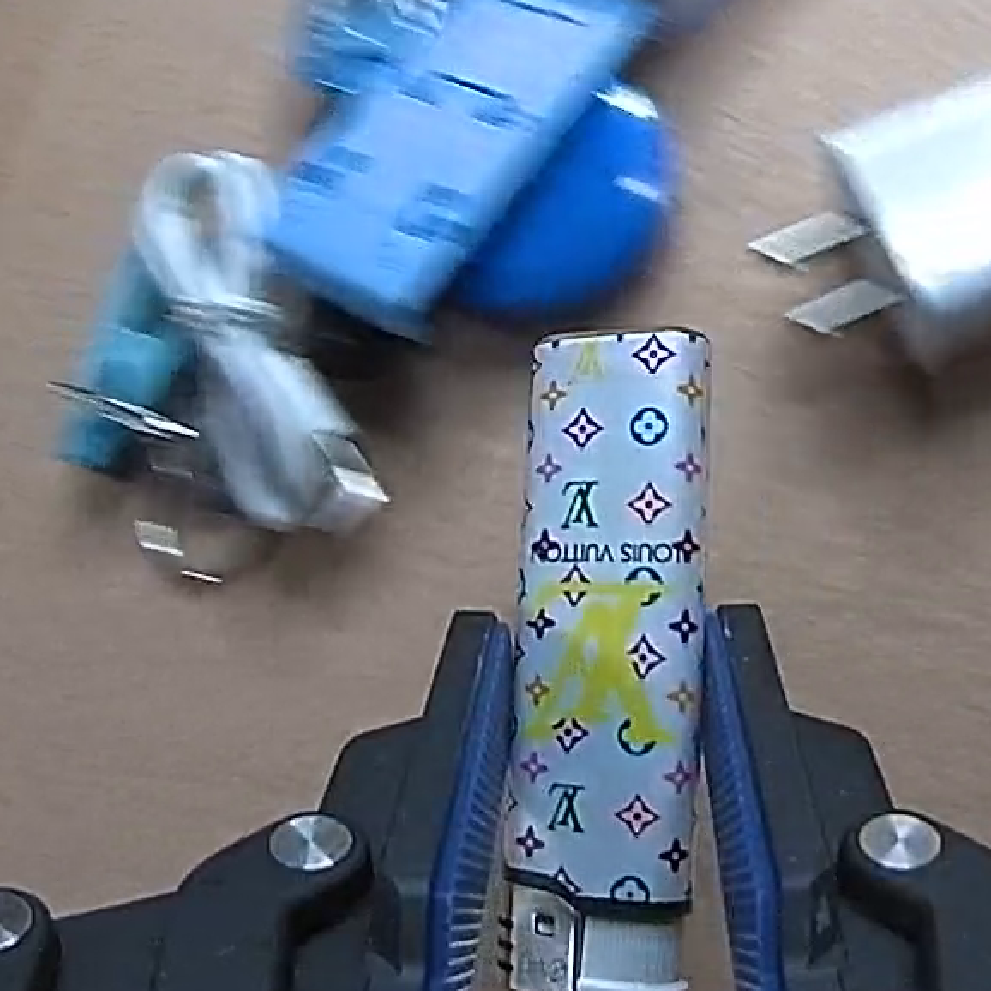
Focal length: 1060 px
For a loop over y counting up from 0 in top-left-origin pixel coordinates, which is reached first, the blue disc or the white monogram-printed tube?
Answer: The blue disc.
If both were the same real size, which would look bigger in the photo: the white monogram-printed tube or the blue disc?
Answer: The white monogram-printed tube.
